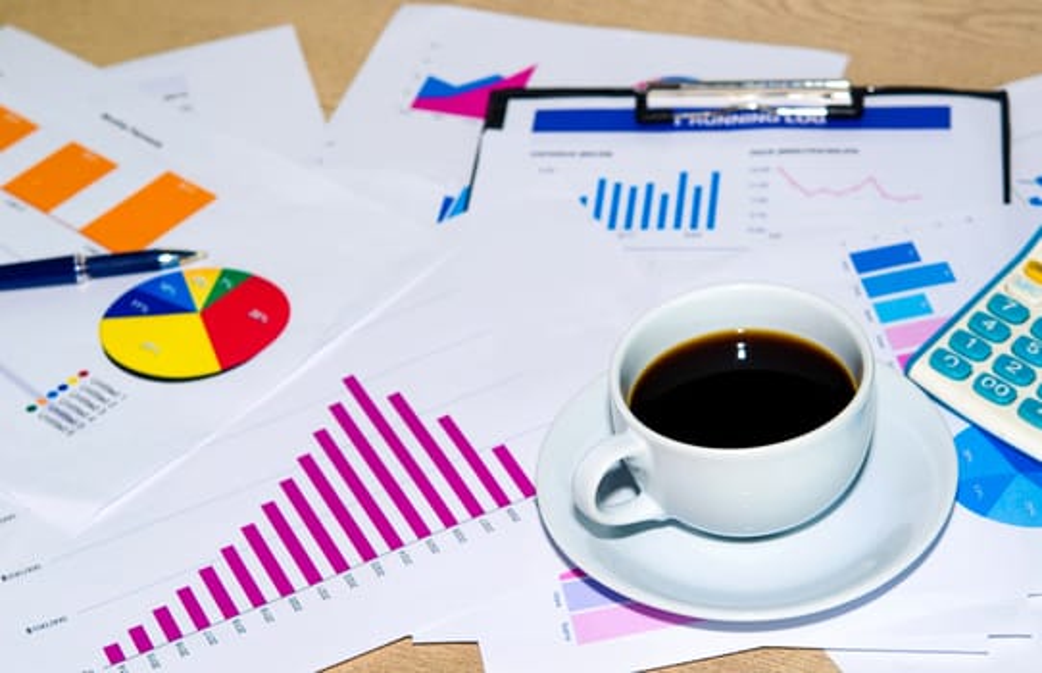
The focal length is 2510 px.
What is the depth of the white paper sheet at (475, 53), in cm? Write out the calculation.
Endpoints: (389, 20), (845, 73)
Real size: about 20.8 cm
Apparent size = sqrt((845 - 389)^2 + (73 - 20)^2) = 459 px
Distance = focal length * real size / apparent size = 2510 * 20.8 / 459 = 113.7 cm
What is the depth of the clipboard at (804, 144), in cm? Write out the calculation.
Endpoints: (476, 151), (1010, 151)
Real size: about 23.0 cm
Apparent size = 1010 - 476 = 534 px
Distance = focal length * real size / apparent size = 2510 * 23.0 / 534 = 108.1 cm
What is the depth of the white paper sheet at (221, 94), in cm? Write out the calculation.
Endpoints: (109, 66), (318, 162)
Real size: about 10.8 cm
Apparent size = sqrt((318 - 109)^2 + (162 - 66)^2) = 230 px
Distance = focal length * real size / apparent size = 2510 * 10.8 / 230 = 117.9 cm
